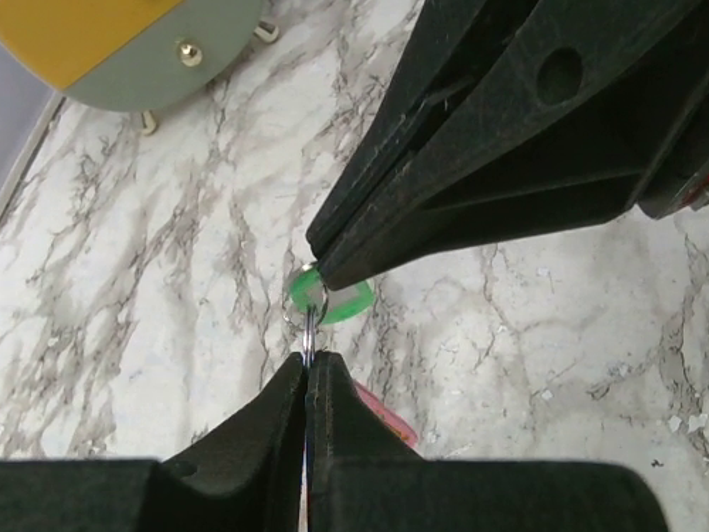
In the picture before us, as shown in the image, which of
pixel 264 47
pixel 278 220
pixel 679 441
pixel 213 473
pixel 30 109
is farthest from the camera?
pixel 30 109

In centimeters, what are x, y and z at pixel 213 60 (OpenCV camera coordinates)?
(-13.2, -19.2, 52.6)

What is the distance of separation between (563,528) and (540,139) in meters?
0.11

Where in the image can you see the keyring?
(309, 321)

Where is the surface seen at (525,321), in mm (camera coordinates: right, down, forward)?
(109, 36, 357)

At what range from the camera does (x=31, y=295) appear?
50.9cm

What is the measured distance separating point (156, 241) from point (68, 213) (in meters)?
0.13

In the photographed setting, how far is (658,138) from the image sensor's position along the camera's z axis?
113 mm

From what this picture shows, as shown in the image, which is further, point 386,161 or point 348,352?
point 348,352

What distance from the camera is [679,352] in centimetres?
32.1

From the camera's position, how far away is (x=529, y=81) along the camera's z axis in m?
0.10

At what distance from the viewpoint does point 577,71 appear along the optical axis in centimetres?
9.1

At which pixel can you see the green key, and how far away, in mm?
[341,294], 161 mm

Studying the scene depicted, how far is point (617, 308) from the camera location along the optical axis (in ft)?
1.13

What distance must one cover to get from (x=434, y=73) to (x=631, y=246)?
0.971 feet

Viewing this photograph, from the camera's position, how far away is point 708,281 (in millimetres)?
335

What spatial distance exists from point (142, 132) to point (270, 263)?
9.00 inches

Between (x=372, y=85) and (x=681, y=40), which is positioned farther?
(x=372, y=85)

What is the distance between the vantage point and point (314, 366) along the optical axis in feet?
0.42
